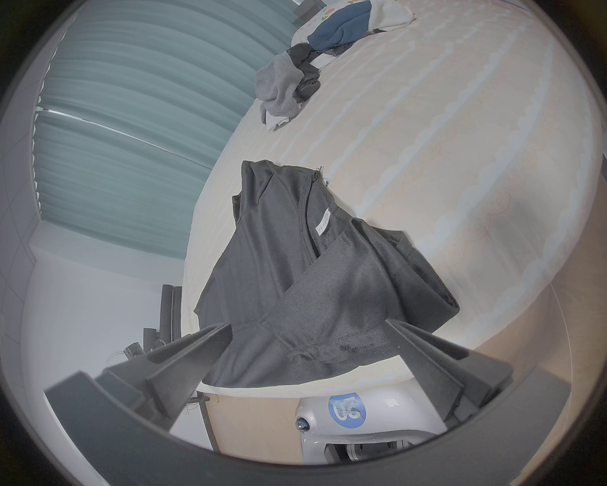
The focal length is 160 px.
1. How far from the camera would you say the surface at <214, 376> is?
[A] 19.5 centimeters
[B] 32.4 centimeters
B
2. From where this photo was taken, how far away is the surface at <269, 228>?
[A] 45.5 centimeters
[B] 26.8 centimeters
B
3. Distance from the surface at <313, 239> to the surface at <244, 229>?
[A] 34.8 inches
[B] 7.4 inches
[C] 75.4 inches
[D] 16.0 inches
B
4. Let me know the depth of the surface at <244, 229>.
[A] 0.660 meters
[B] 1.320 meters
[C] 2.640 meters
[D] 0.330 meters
D
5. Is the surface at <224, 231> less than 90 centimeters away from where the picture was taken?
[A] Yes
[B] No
A
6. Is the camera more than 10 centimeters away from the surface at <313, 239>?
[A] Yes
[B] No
A
